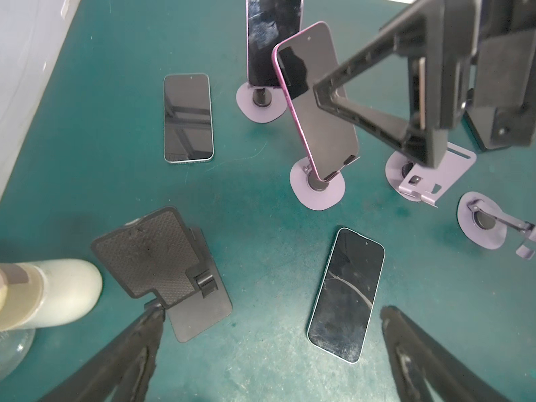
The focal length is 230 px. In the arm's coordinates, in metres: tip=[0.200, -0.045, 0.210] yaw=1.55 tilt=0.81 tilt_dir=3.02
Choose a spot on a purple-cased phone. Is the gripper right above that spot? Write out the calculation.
Purple-cased phone: pixel (305, 57)
Going straight down, the gripper lands at: (249, 291)
Error right in the picture: about 0.044 m
Error up in the picture: about 0.209 m
Picture right, in the arm's axes = (cos(yaw), sin(yaw)) = (cos(1.55), sin(1.55)) = (0.021, 1.000)
Picture up, in the arm's axes = (-sin(yaw), cos(yaw)) = (-1.000, 0.021)
Move = error right * picture right + error up * picture up = 0.044 * (0.021, 1.000) + 0.209 * (-1.000, 0.021) = (-0.208, 0.048) m
New position = tip + move = (0.200, -0.045) + (-0.208, 0.048) = (-0.008, 0.003) m
Length of the move = sqrt((-0.208)^2 + 0.048^2) = 0.213 m
Lined up (within 0.02 m)? 0.213 >= 0.02, so no
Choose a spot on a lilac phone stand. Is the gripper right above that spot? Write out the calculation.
Lilac phone stand: pixel (318, 194)
Going straight down, the gripper lands at: (249, 291)
Error right in the picture: about 0.100 m
Error up in the picture: about 0.127 m
Picture right, in the arm's axes = (cos(yaw), sin(yaw)) = (cos(1.55), sin(1.55)) = (0.021, 1.000)
Picture up, in the arm's axes = (-sin(yaw), cos(yaw)) = (-1.000, 0.021)
Move = error right * picture right + error up * picture up = 0.100 * (0.021, 1.000) + 0.127 * (-1.000, 0.021) = (-0.125, 0.103) m
New position = tip + move = (0.200, -0.045) + (-0.125, 0.103) = (0.075, 0.058) m
Length of the move = sqrt((-0.125)^2 + 0.103^2) = 0.162 m
Lined up (within 0.02 m)? 0.162 >= 0.02, so no
